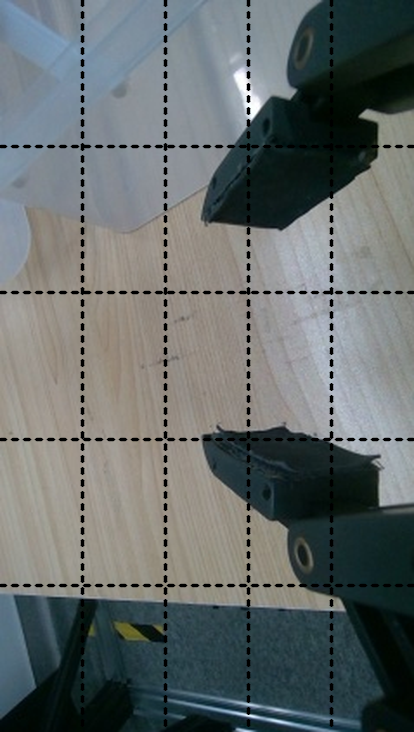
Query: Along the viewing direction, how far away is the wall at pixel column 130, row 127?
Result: About 0.147 metres.
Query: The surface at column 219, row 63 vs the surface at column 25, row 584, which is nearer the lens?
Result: The surface at column 219, row 63 is closest.
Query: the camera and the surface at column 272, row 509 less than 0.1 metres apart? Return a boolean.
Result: true
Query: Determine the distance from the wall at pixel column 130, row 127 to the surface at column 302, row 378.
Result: 0.134 metres or so.
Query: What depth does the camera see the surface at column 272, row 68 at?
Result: That's 0.142 metres.
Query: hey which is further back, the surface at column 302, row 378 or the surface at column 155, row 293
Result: Farther: the surface at column 155, row 293
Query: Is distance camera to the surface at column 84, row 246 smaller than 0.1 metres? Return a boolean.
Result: false
